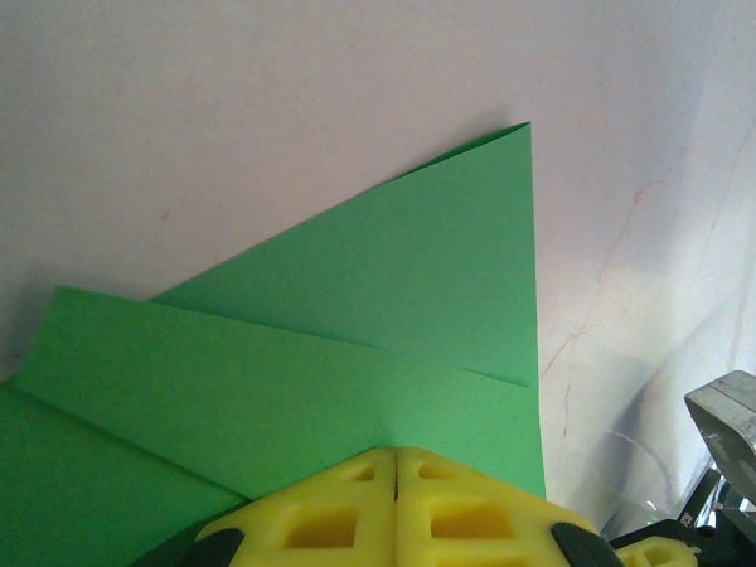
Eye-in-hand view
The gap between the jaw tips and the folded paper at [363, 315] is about 0.034 m.
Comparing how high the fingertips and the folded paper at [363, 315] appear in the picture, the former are lower.
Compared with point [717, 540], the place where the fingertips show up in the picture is higher.
